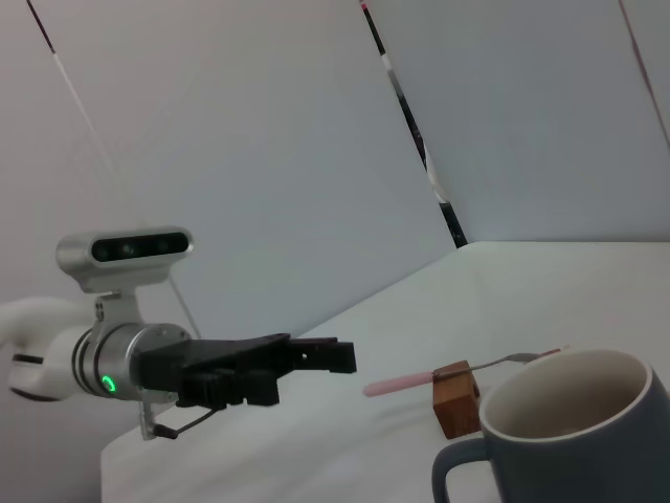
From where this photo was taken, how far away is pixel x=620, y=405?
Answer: 30.8 cm
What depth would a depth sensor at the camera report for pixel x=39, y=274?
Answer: 79.4 cm
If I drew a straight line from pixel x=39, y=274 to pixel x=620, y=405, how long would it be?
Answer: 70.6 cm
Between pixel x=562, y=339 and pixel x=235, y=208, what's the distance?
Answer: 49.0 cm
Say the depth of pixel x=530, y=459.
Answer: 27.9 cm
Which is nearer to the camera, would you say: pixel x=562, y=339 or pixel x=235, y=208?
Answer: Pixel x=562, y=339
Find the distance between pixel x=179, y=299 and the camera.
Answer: 85.8 cm
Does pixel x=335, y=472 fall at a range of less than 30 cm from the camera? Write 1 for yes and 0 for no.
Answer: 0
